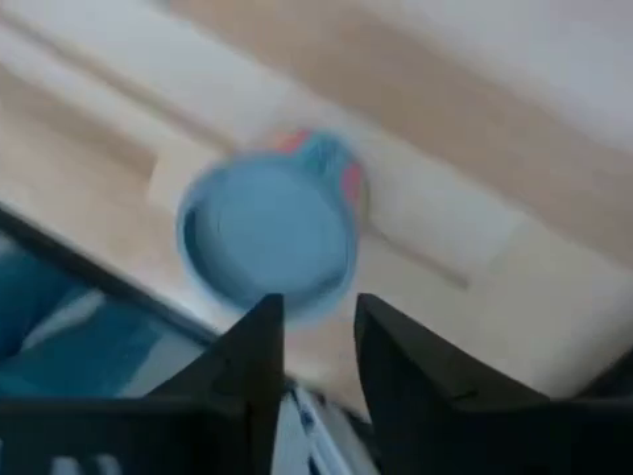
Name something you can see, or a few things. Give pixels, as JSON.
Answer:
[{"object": "can", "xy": [271, 244]}]

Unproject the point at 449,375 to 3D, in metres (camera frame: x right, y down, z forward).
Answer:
(0.020, 0.021, 0.067)

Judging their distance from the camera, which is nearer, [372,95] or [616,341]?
[372,95]

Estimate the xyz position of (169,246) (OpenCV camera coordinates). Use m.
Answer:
(-0.086, 0.005, 0.244)

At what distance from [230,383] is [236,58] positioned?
162 mm

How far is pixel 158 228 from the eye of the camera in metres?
0.240

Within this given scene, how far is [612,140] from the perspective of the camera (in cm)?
17.3

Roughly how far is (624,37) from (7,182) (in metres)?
0.314

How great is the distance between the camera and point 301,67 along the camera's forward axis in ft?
0.602

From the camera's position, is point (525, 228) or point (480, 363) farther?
point (525, 228)

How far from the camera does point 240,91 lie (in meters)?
0.193

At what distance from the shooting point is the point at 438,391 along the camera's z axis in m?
0.063

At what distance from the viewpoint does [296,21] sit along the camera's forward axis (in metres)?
0.175

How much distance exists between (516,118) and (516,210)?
40 millimetres

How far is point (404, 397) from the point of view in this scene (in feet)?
0.245

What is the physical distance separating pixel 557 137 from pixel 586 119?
11 mm

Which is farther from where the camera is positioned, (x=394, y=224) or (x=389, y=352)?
(x=394, y=224)

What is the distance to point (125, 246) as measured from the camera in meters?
0.252
